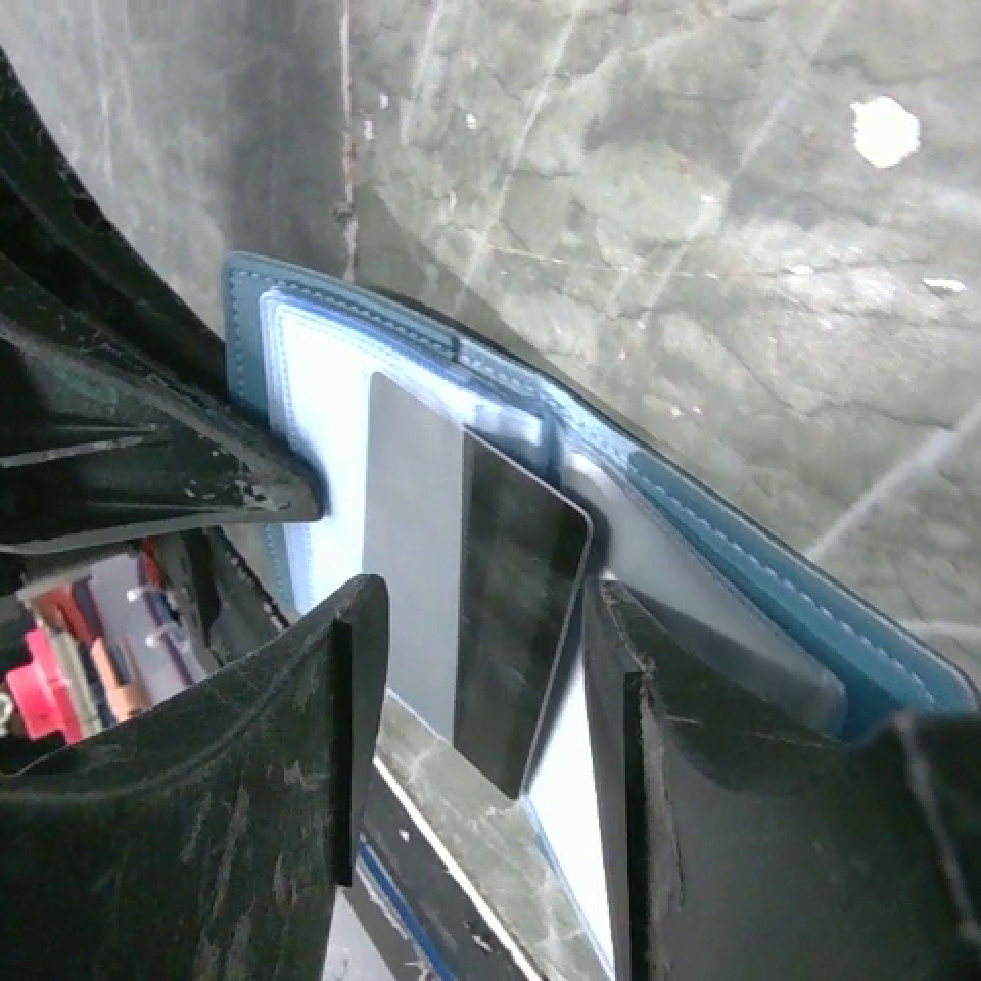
> distance from camera to the thin grey-faced credit card (millimetres)? Digits only.
167
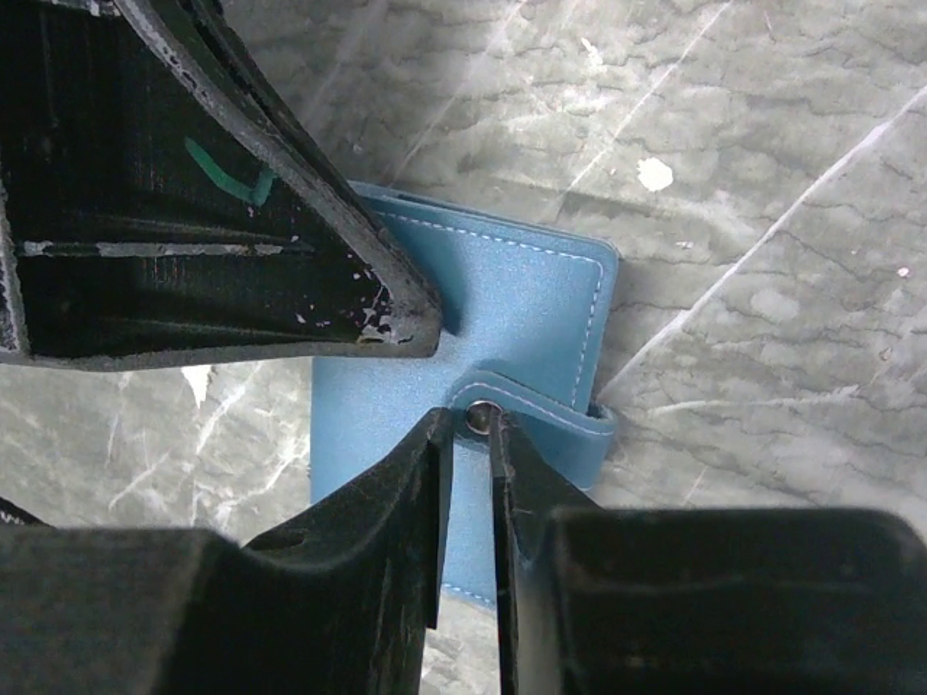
> distance from camera to the wallet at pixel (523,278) (millimetres)? Digits only.
144
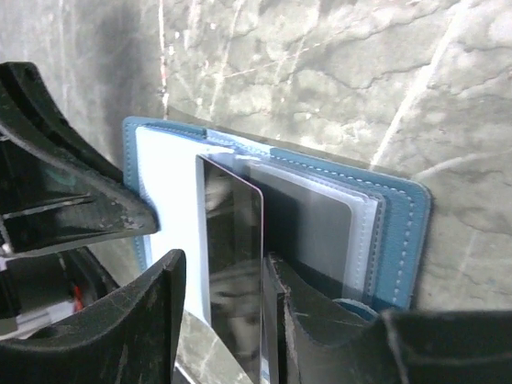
> distance from camera to the thin grey-faced credit card at pixel (233,197) (millimetres)? Digits only.
154
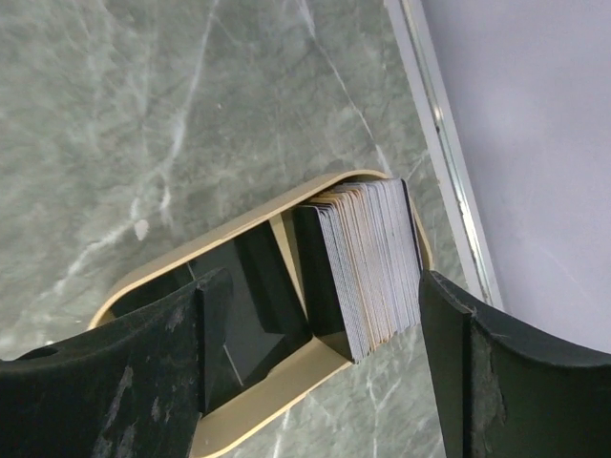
> distance from camera to the beige tray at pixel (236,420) (millimetres)? Digits only.
226
